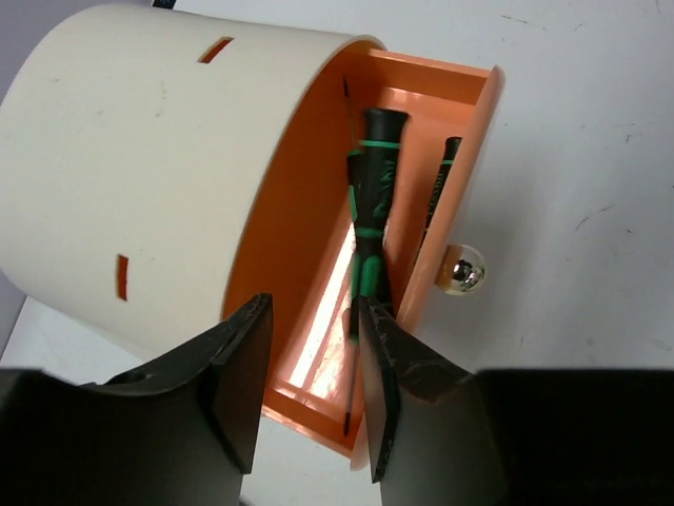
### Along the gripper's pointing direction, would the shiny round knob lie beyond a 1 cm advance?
yep

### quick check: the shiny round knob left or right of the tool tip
It's right for the shiny round knob.

